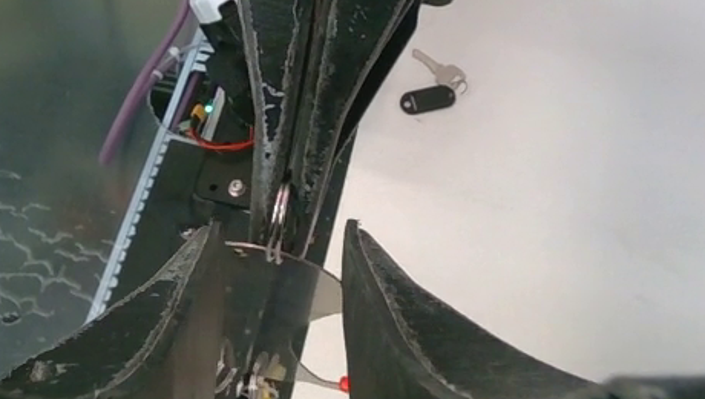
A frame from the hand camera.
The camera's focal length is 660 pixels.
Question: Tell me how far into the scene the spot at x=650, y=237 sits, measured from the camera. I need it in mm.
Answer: 549 mm

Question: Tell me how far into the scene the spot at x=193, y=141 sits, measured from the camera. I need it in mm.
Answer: 552 mm

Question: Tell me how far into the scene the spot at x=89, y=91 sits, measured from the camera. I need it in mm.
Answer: 566 mm

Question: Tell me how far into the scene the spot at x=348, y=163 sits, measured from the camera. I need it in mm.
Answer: 559 mm

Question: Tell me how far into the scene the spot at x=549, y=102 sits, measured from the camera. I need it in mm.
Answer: 592 mm

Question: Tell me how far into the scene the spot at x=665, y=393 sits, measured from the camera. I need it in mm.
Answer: 35 mm

